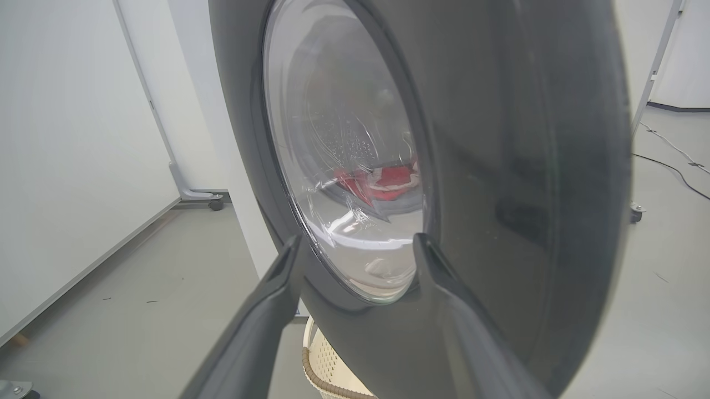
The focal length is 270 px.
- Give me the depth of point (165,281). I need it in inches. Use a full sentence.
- Seen from the camera, point (165,281) lies at a depth of 29.7 inches.
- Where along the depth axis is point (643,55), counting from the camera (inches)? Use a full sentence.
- From the lens, point (643,55) is about 29.9 inches away.
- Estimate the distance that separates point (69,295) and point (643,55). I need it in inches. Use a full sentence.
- The straight-line distance between point (69,295) and point (643,55) is 72.0 inches.
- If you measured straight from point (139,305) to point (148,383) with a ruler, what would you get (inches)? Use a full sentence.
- The estimated distance from point (148,383) to point (139,305) is 9.8 inches.
